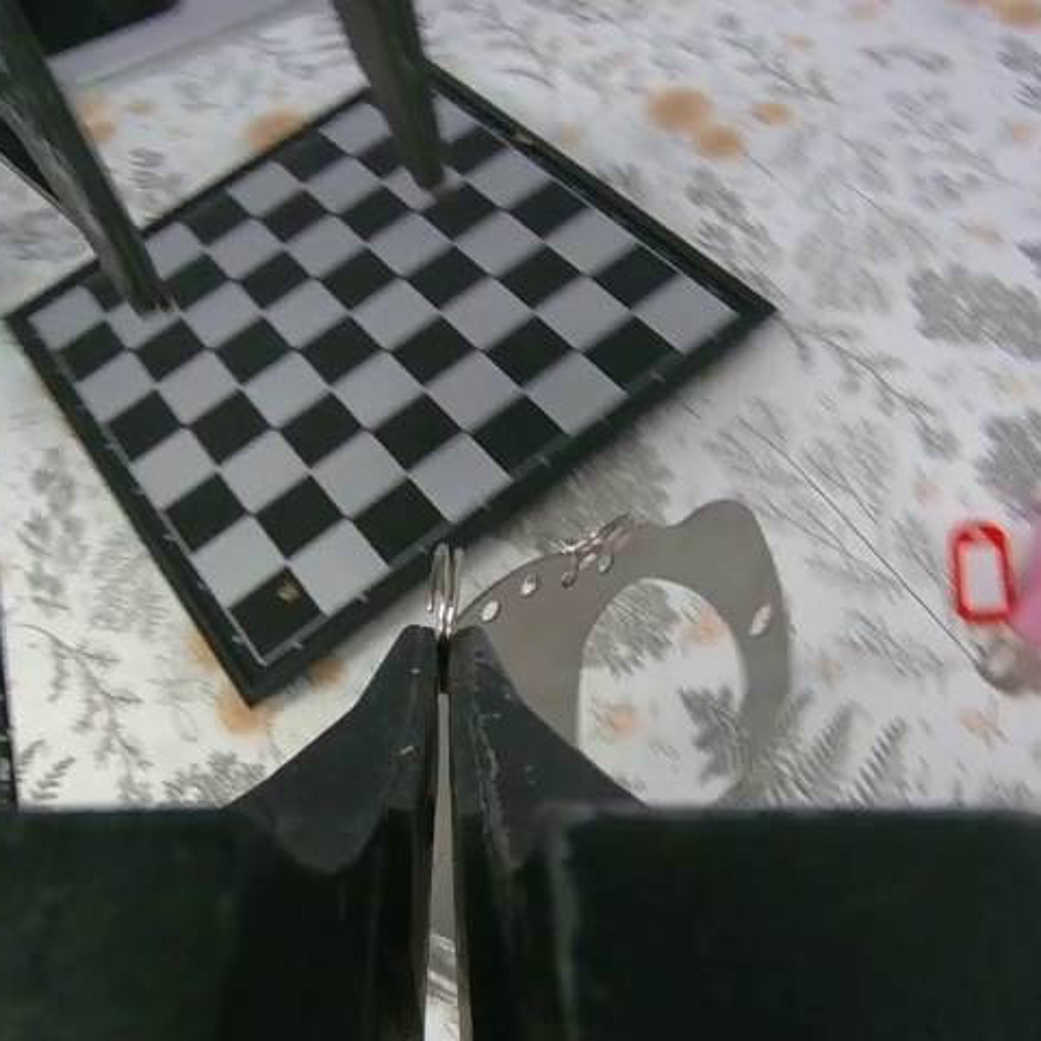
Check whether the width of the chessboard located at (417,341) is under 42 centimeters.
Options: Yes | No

Yes

